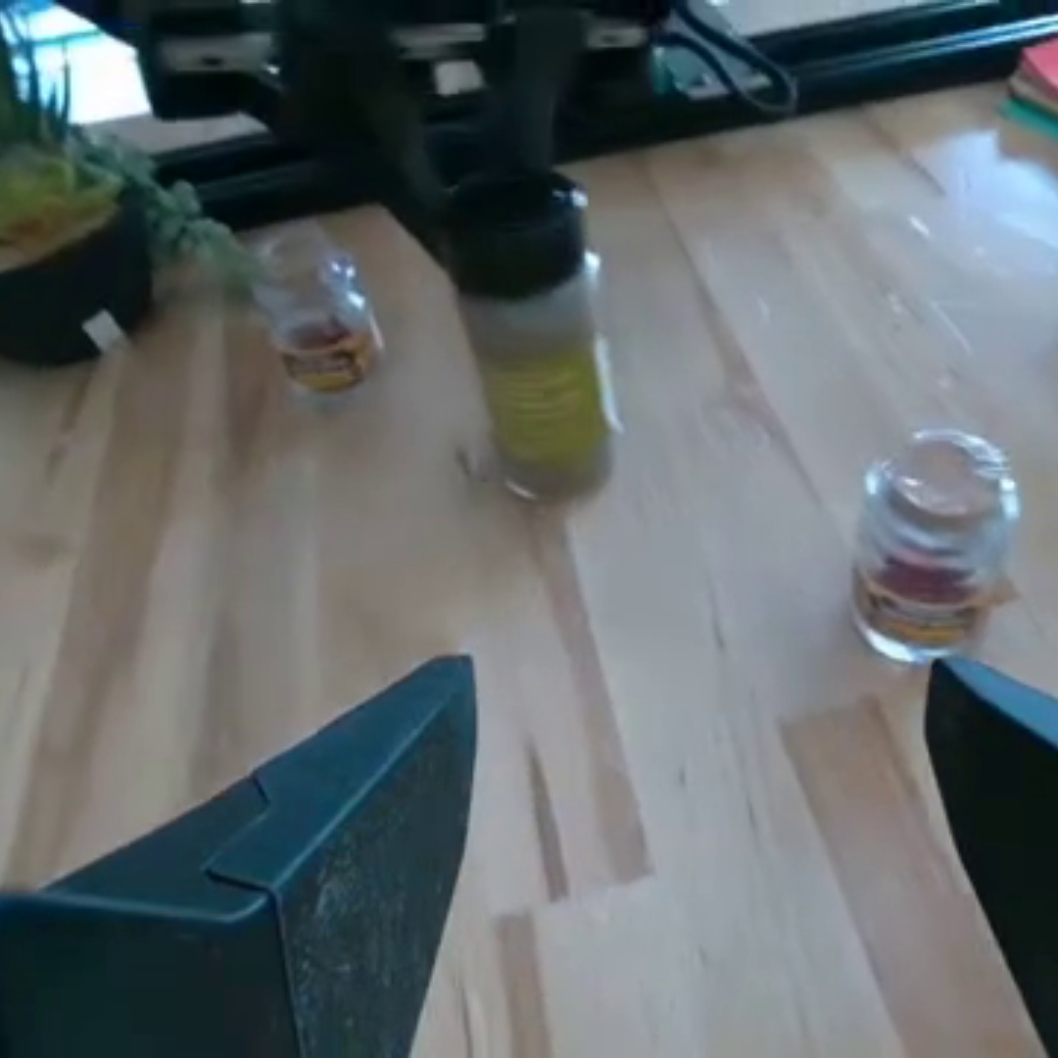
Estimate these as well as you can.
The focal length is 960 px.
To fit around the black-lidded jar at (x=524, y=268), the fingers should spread 4 centimeters.
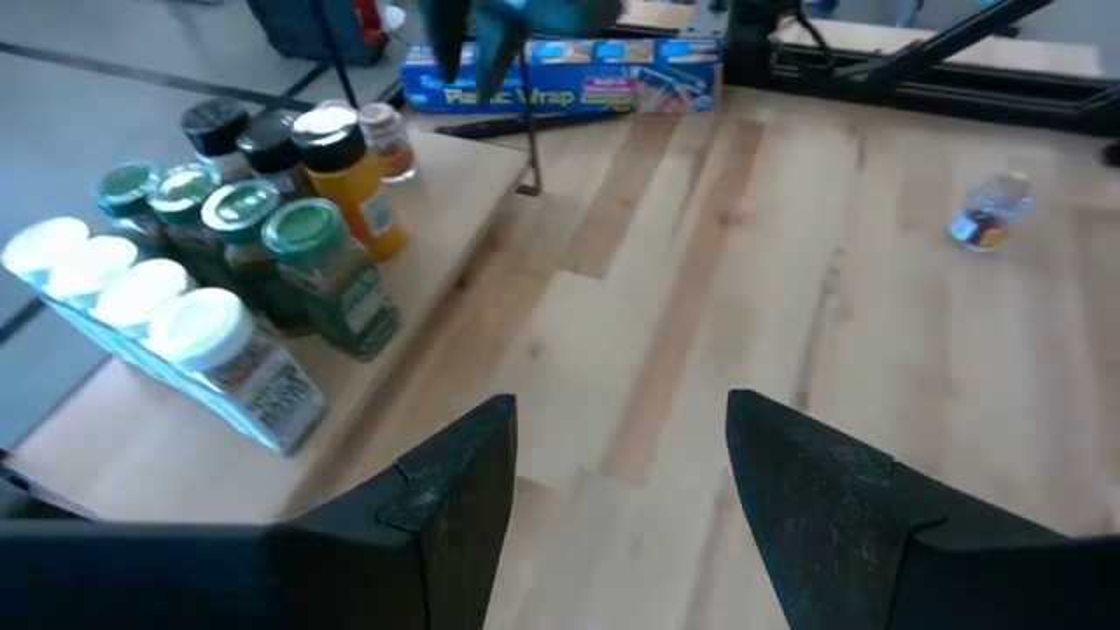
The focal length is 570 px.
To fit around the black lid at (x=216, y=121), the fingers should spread 4 centimeters.
